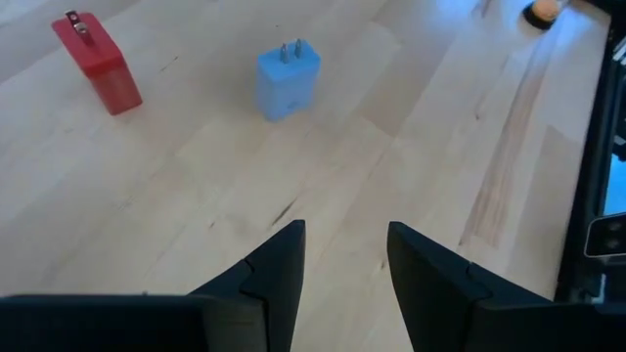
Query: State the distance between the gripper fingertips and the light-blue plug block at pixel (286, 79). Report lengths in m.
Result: About 0.165 m from the light-blue plug block at pixel (286, 79).
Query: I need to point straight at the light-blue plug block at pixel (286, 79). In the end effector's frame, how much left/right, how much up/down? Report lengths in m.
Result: The alignment correction needed for the light-blue plug block at pixel (286, 79) in gripper coordinates is 0.033 m left and 0.044 m up.
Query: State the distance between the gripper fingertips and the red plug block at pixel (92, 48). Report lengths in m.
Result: About 0.219 m from the red plug block at pixel (92, 48).
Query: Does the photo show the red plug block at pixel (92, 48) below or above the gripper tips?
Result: The red plug block at pixel (92, 48) appears above the gripper tips in the photo.
